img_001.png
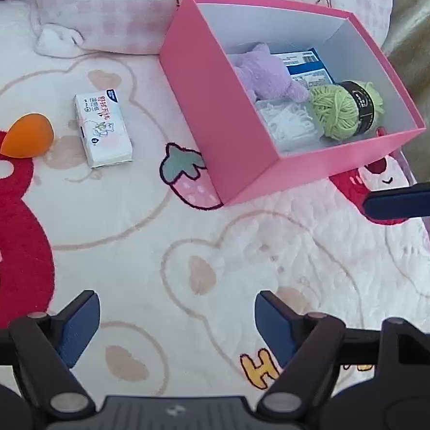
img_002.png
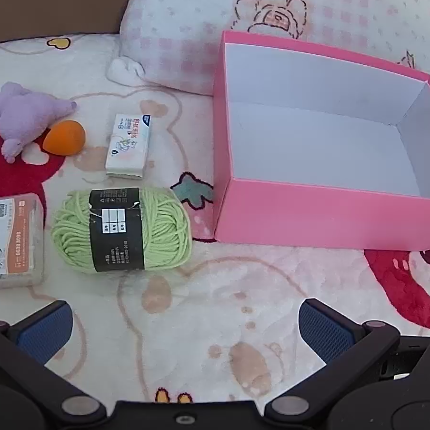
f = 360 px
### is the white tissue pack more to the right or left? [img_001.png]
left

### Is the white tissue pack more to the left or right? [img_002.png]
left

